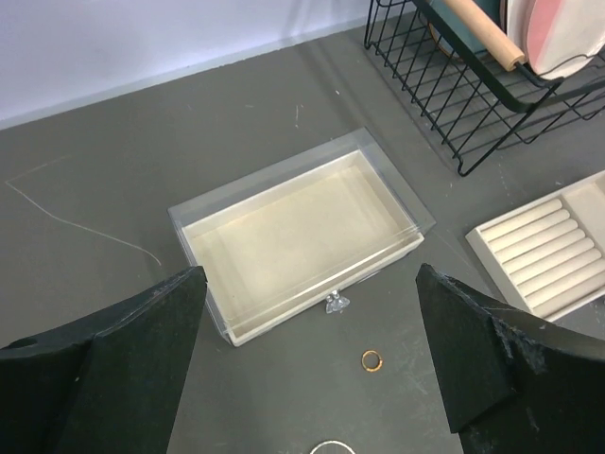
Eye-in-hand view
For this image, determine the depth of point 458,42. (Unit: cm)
About 39.7 centimeters.

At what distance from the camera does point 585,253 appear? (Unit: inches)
About 18.3 inches.

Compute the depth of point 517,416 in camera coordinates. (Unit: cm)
About 7.7 centimeters.

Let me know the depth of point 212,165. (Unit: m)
About 0.502 meters.

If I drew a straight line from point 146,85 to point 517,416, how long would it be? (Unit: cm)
About 61.0 centimeters.

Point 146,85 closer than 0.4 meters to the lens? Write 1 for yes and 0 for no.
0

